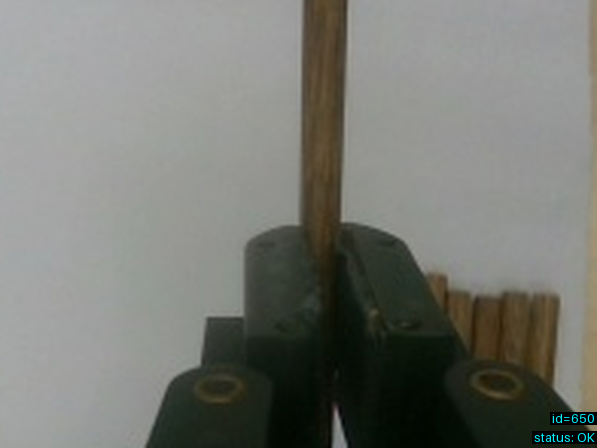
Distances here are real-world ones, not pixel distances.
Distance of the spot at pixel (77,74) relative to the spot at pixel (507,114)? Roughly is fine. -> Around 5 inches
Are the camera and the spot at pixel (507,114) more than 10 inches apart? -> No
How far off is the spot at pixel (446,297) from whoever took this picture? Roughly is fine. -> Around 7 inches
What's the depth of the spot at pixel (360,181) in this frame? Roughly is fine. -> Around 8 inches
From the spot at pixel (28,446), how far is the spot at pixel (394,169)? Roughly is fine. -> Around 5 inches
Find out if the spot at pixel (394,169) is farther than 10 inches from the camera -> No
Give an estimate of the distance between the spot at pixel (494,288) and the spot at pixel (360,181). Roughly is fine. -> Around 2 inches
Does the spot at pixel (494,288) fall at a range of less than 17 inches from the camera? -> Yes
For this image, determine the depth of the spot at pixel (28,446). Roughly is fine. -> Around 7 inches
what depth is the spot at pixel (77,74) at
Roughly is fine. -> Around 8 inches
